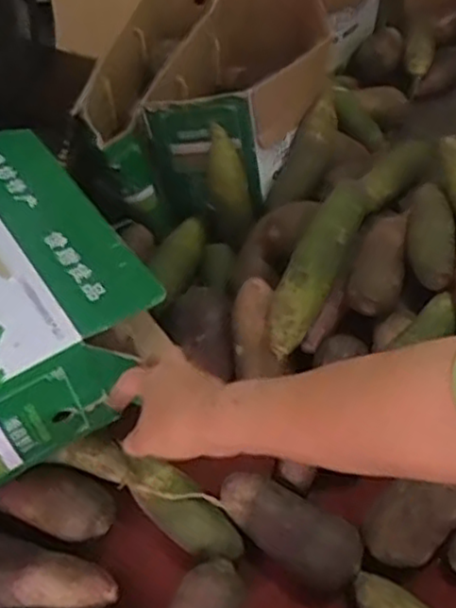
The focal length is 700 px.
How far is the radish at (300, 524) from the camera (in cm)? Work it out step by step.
Edge pixels: (222, 484), (356, 574)
Actual size ≈ 16.8 cm
Size in the image = sqrt((356 - 222)^2 + (574 - 484)^2) = 161 px
Depth = focal length * actual size / size in the image = 700 * 16.8 / 161 = 73.0 cm
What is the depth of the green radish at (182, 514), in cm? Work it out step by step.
Edge pixels: (131, 458), (230, 560)
Actual size ≈ 15.2 cm
Size in the image = sqrt((230 - 131)^2 + (560 - 458)^2) = 142 px
Depth = focal length * actual size / size in the image = 700 * 15.2 / 142 = 74.9 cm
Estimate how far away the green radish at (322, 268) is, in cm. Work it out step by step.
Edge pixels: (354, 180), (273, 353)
Actual size ≈ 22.6 cm
Size in the image = sqrt((354 - 273)^2 + (353 - 180)^2) = 191 px
Depth = focal length * actual size / size in the image = 700 * 22.6 / 191 = 82.8 cm
